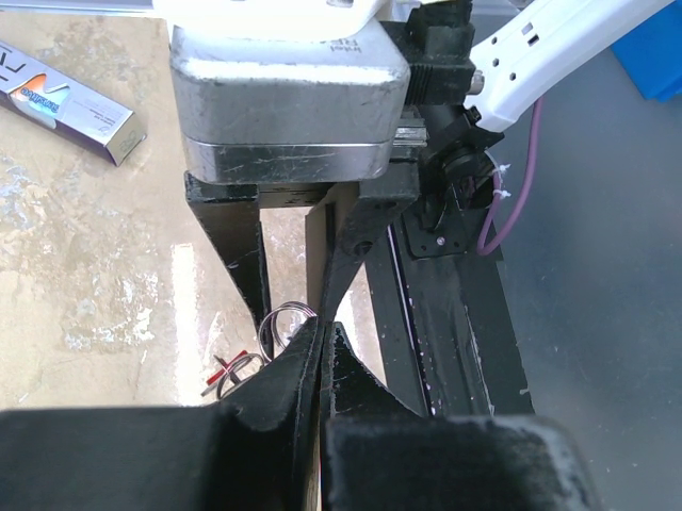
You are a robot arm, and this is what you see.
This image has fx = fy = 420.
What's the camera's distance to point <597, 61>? Approx. 0.619 meters
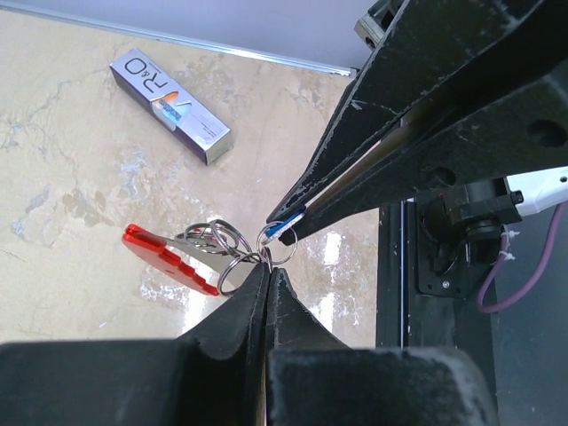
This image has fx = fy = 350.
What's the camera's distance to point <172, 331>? Approx. 0.400 meters
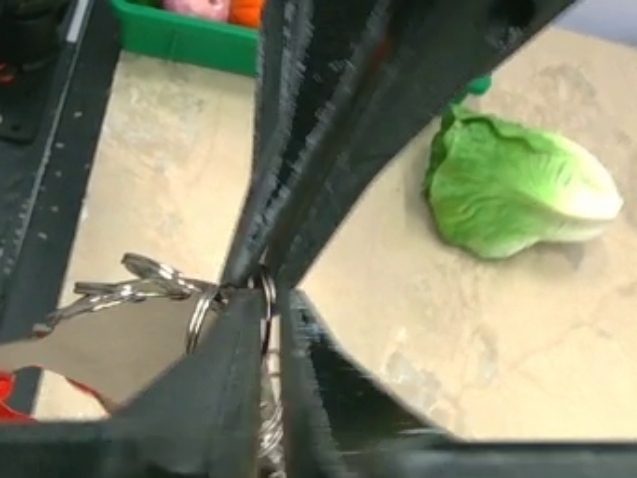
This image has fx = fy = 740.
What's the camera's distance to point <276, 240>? Approx. 0.149 meters
